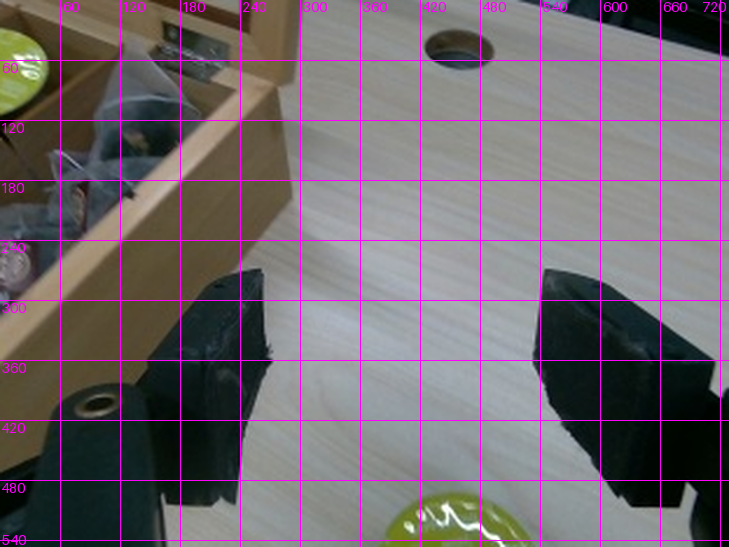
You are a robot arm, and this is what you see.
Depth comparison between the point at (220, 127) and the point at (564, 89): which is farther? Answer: the point at (564, 89)
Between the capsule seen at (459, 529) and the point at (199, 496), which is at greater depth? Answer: the capsule seen at (459, 529)
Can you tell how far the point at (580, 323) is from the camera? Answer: 83 mm
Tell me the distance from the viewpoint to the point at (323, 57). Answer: 355 mm
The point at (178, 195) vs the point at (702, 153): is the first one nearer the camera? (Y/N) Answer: Y
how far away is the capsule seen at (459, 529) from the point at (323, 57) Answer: 310 mm
